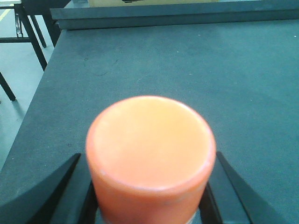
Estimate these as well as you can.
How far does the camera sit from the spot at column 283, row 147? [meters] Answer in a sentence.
The distance between the lens and the spot at column 283, row 147 is 0.476 m.
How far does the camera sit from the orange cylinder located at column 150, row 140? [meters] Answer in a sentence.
The distance between the lens and the orange cylinder located at column 150, row 140 is 0.085 m.
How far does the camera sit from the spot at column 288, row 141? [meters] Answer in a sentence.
The distance between the lens and the spot at column 288, row 141 is 0.485 m.
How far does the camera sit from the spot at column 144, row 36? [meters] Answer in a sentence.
The distance between the lens and the spot at column 144, row 36 is 0.802 m.
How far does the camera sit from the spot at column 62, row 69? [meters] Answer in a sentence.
The distance between the lens and the spot at column 62, row 69 is 0.695 m.
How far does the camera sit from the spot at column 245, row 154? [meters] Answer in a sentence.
The distance between the lens and the spot at column 245, row 154 is 0.468 m.
